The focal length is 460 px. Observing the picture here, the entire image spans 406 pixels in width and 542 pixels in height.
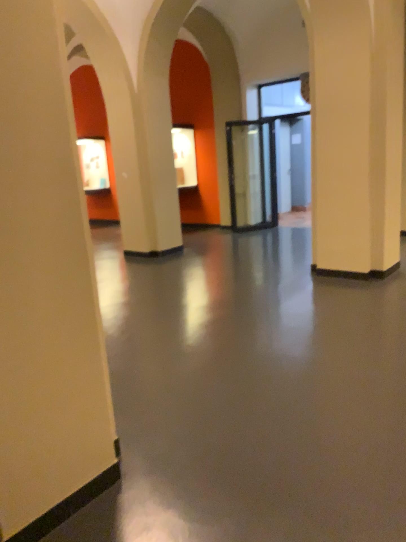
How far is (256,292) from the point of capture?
4840 millimetres

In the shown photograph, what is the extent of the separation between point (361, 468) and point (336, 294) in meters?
2.75

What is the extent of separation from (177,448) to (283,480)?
554 millimetres

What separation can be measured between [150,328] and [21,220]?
2.49m

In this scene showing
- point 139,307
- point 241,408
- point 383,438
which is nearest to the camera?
point 383,438

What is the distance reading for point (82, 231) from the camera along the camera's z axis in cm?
182

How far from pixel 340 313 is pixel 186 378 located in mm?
1740

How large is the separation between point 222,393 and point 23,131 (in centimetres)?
189

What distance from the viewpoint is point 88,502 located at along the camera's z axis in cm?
193

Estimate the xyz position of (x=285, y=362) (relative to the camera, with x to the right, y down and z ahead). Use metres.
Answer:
(0.58, 0.67, 3.17)

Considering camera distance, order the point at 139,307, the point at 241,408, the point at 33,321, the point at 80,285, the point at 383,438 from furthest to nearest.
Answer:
the point at 139,307, the point at 241,408, the point at 383,438, the point at 80,285, the point at 33,321

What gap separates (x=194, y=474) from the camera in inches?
81.7

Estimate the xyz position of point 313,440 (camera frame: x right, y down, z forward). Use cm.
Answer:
(55, 87, 226)

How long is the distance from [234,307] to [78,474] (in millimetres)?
2690

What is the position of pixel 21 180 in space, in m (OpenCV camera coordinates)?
(-0.63, -0.30, 1.59)

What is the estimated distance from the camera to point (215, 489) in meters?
1.97

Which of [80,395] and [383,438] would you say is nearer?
[80,395]

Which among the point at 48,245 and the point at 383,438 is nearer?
the point at 48,245

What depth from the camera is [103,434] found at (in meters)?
2.00

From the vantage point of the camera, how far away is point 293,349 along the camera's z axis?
3373 millimetres

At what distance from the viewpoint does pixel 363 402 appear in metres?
2.57

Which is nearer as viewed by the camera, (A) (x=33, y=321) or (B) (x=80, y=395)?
(A) (x=33, y=321)

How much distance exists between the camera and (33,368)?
169cm
